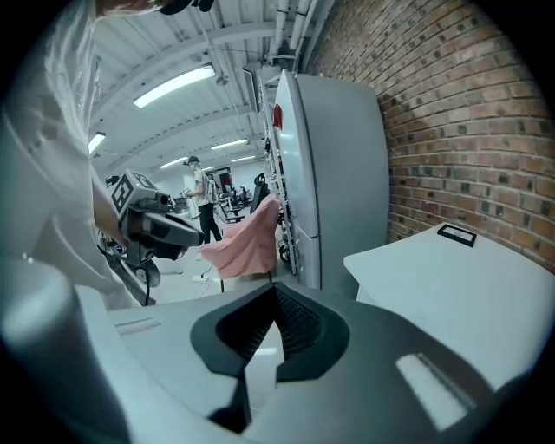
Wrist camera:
Question: What depth would a depth sensor at the camera report for point 261,155?
A: 3.98m B: 7.84m C: 30.46m D: 15.45m
Answer: A

Question: Let me know the depth of point 284,176.
A: 1.06m B: 0.50m C: 0.11m D: 0.23m
Answer: A

Question: Depth check: which is nearer the camera, point 235,179 or point 362,159?
A: point 362,159 B: point 235,179
Answer: A

Question: camera to point 262,143 distance pls
A: 3.85m B: 1.95m
Answer: A

Question: Where along the depth axis is point 178,166, counting from the camera?
A: 1.72m B: 3.59m
Answer: B

Question: Estimate how far from the lens point 288,145 is.
A: 0.33m B: 1.47m C: 0.70m
Answer: C

Question: What is the distance between point 261,155 and point 284,176, measured point to point?
A: 6.93m B: 1.69m C: 3.42m D: 0.83m
Answer: C

Question: Calculate the distance from point 178,166 to point 288,145.
A: 4.63m B: 6.51m C: 9.15m
Answer: A

